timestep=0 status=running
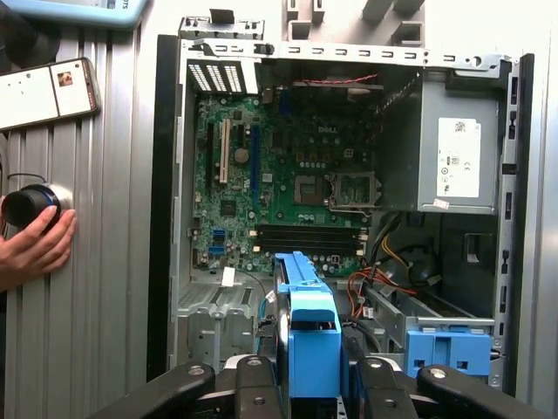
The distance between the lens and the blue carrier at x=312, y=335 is 12.9cm.
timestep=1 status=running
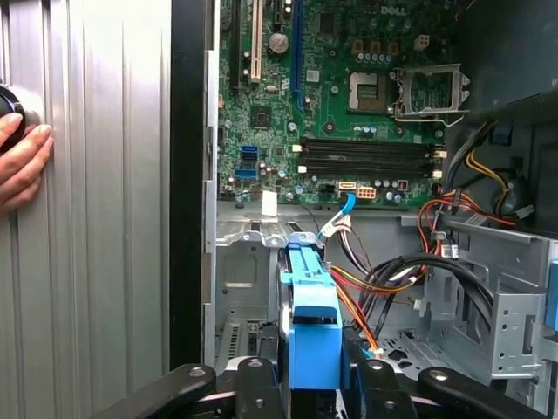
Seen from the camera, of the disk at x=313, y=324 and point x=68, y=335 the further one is point x=68, y=335.
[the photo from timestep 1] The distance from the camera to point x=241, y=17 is 34.1cm.
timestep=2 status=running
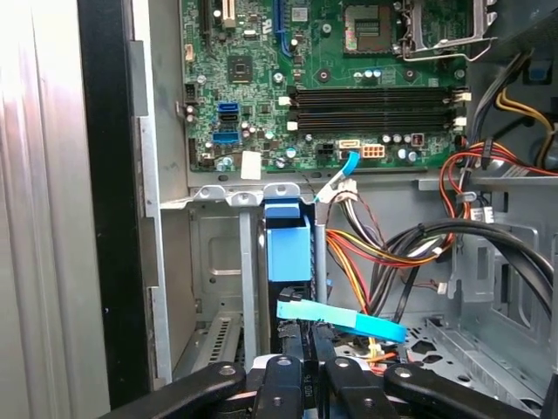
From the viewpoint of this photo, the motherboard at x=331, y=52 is 29.5cm away.
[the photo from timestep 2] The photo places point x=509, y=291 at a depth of 31.8cm.
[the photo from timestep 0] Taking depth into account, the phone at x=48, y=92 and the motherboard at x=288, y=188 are 36.3cm apart.
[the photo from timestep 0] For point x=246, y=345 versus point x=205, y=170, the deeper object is point x=205, y=170.
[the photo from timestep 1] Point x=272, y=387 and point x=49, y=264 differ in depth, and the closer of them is point x=272, y=387.
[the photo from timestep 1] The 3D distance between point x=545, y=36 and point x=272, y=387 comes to 30.5cm.
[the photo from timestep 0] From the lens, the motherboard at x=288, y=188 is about 47.8cm away.
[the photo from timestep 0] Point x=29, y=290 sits 48.8cm from the camera.
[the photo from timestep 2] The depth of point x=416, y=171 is 31.7cm.
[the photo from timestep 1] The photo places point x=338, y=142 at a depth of 35.4cm.
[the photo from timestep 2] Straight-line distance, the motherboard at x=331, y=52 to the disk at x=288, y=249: 20.5cm.
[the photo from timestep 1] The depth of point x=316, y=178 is 35.2cm.
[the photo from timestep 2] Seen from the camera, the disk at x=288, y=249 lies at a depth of 16.8cm.
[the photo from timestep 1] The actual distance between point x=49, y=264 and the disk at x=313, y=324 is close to 34.7cm.
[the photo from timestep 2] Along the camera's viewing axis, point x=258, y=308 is 17.9cm out.
